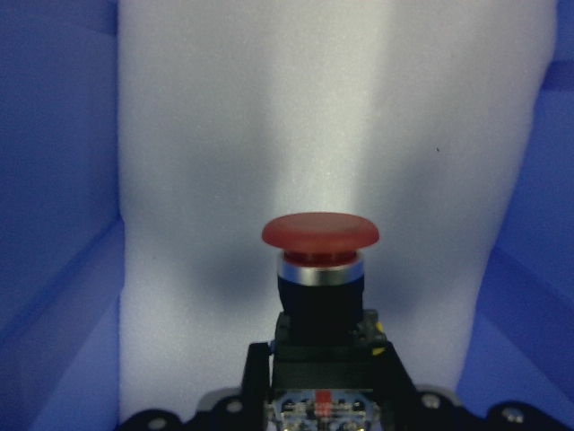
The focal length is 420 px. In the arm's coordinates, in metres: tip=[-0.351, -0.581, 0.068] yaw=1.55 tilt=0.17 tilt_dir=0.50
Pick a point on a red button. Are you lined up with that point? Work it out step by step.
Red button: pixel (314, 238)
Spot straight below the gripper: (319, 365)
Error right in the image ≈ -0.003 m
Error up in the image ≈ 0.053 m
Image right, in the arm's axes = (cos(yaw), sin(yaw)) = (cos(1.55), sin(1.55)) = (0.021, 1.000)
Image up, in the arm's axes = (-sin(yaw), cos(yaw)) = (-1.000, 0.021)
Move = error right · image right + error up · image up = -0.003 · (0.021, 1.000) + 0.053 · (-1.000, 0.021) = (-0.053, -0.002) m
Target = tip + move = (-0.351, -0.581) + (-0.053, -0.002) = (-0.404, -0.583) m
Length of the move = √((-0.053)² + (-0.002)²) = 0.053 m
Lined up (within 0.02 m)? 0.053 ≥ 0.02, so no
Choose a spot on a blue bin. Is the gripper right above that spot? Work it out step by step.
Blue bin: pixel (60, 220)
Spot straight below the gripper: (319, 365)
Error right in the image ≈ -0.081 m
Error up in the image ≈ 0.064 m
Image right, in the arm's axes = (cos(yaw), sin(yaw)) = (cos(1.55), sin(1.55)) = (0.021, 1.000)
Image up, in the arm's axes = (-sin(yaw), cos(yaw)) = (-1.000, 0.021)
Move = error right · image right + error up · image up = -0.081 · (0.021, 1.000) + 0.064 · (-1.000, 0.021) = (-0.066, -0.080) m
Target = tip + move = (-0.351, -0.581) + (-0.066, -0.080) = (-0.417, -0.661) m
Length of the move = √((-0.066)² + (-0.080)²) = 0.104 m
Lined up (within 0.02 m)? 0.104 ≥ 0.02, so no
